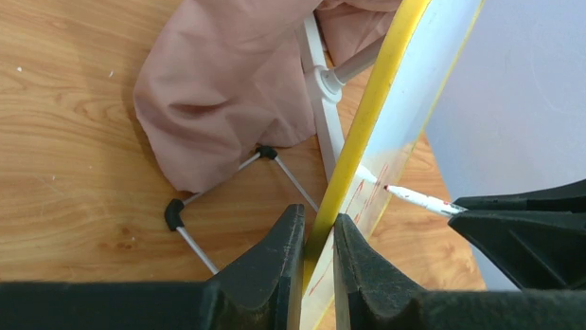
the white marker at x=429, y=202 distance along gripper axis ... 0.079m.
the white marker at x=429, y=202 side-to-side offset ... Right: 0.073m.
